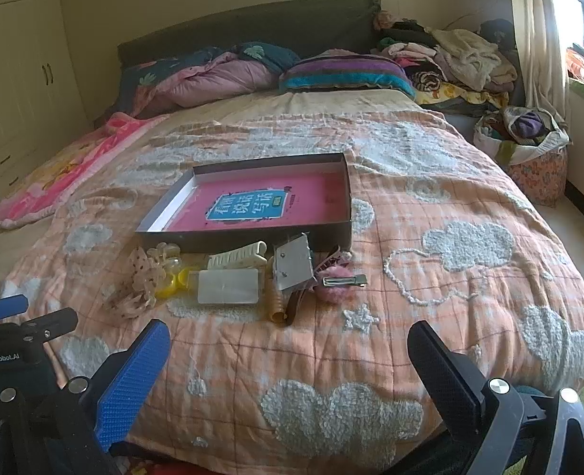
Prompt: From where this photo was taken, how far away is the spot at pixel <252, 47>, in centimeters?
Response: 128.1 cm

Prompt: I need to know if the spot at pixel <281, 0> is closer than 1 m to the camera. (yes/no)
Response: no

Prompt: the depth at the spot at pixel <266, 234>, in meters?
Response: 0.348 m

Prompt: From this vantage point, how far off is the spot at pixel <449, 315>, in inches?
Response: 10.4 in

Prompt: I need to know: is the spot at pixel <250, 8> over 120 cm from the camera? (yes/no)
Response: yes

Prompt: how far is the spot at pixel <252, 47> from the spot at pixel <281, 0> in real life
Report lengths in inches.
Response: 38.3 in

